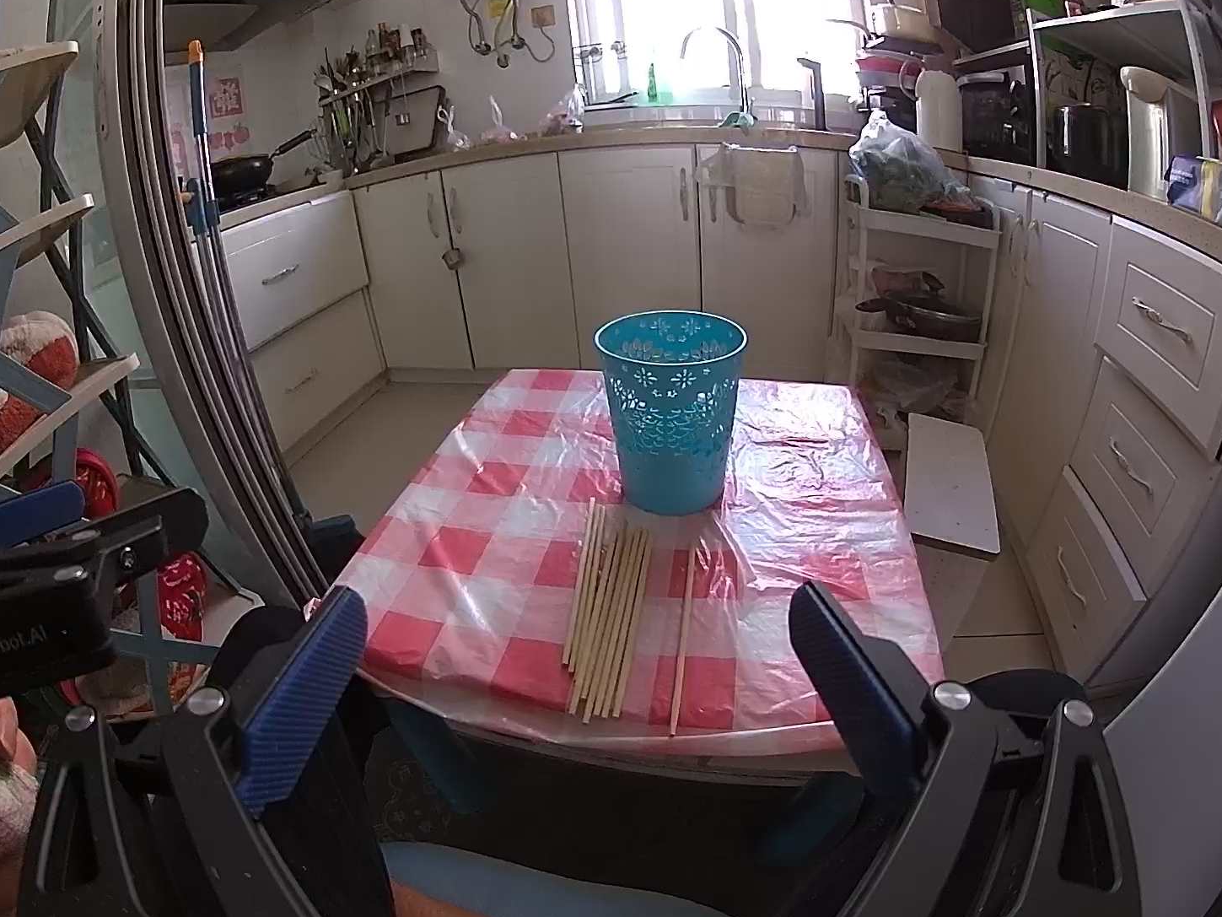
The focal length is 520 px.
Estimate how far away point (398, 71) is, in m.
1.532
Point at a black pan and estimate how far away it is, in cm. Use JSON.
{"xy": [248, 172], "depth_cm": 125.6}
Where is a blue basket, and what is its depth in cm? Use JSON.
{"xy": [670, 366], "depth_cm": 38.5}
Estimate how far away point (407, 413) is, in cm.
165.3
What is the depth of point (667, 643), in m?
0.354
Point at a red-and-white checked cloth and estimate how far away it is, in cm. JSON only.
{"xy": [463, 575], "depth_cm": 43.1}
